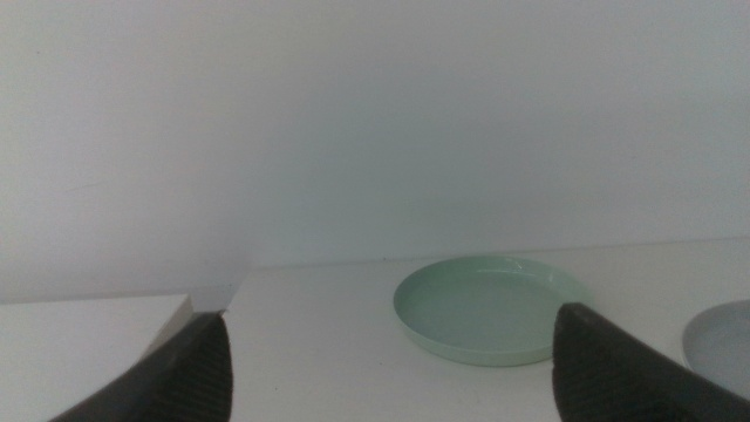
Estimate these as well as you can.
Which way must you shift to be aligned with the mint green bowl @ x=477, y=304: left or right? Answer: Right.
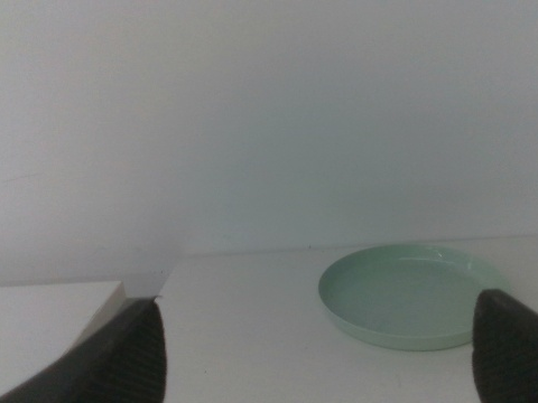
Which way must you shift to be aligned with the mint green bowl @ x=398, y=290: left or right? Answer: Right.
